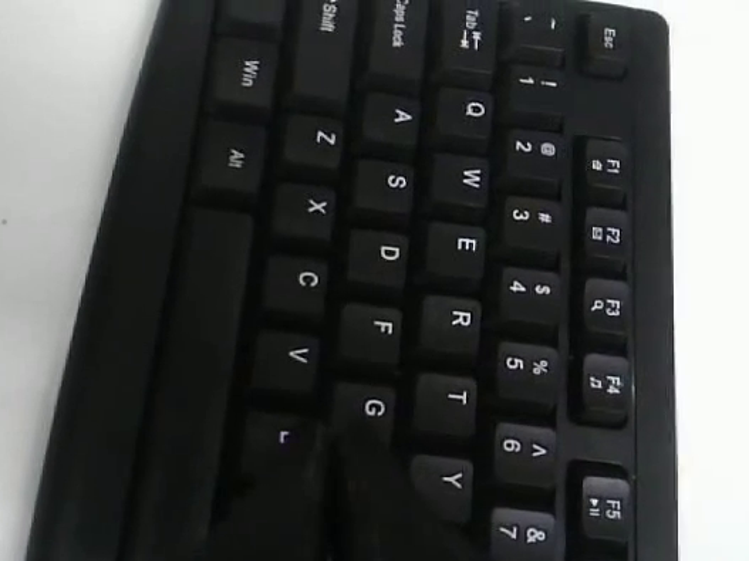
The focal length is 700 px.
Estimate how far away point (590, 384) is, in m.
0.164
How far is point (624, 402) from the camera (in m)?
0.164
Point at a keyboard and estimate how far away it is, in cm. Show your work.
Pixel: (388, 213)
Opposite edges: (74, 333), (671, 341)
Size in pixels = sqrt((671 - 74)**2 + (341 - 333)**2) = 597 px
Actual size ~ 14.3 cm
Depth = focal length * actual size / size in pixels = 700 * 14.3 / 597 = 16.8 cm
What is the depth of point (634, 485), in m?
0.162
